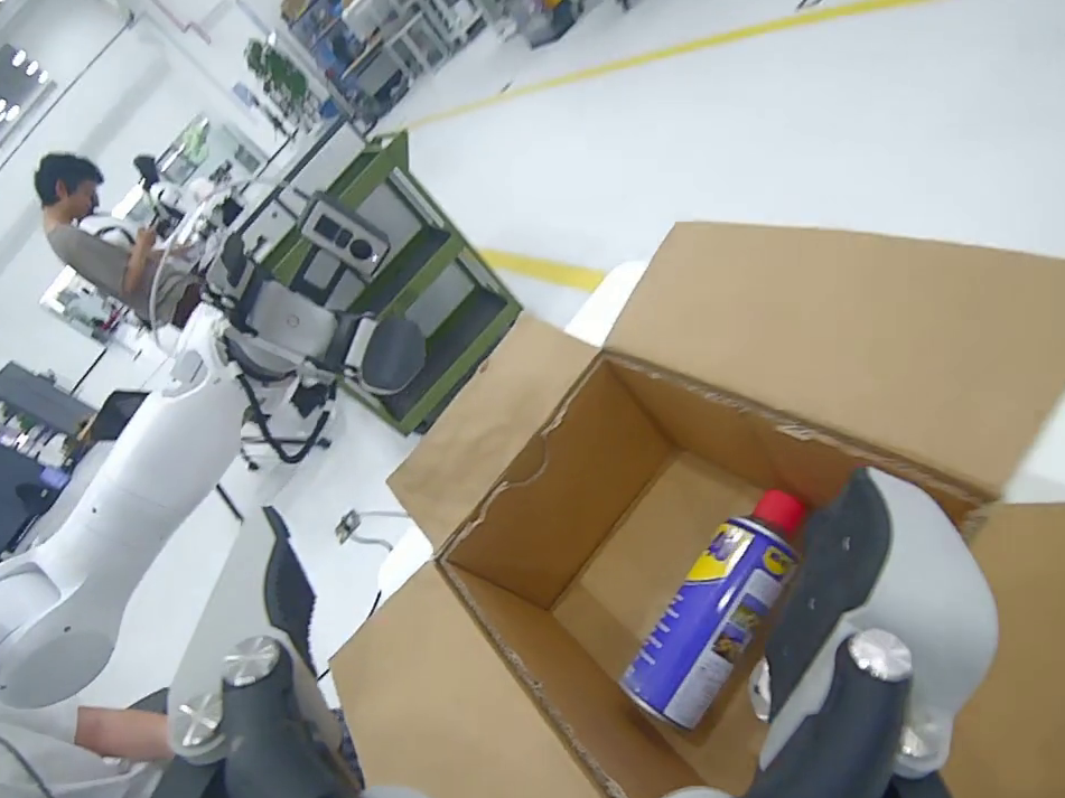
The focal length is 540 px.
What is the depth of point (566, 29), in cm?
368.8
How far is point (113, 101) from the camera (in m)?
4.73
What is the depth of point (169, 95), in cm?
493.8
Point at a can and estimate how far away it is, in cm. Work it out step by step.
Position in the image: (713, 627)
Opposite edges: (685, 581), (755, 626)
Size in the image = sqrt((755 - 685)^2 + (626 - 581)^2) = 83 px
Physical size ≈ 6.0 cm
Depth = focal length * physical size / size in the image = 540 * 6.0 / 83 = 39.0 cm
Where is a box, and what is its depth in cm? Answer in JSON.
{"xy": [498, 627], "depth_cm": 39.9}
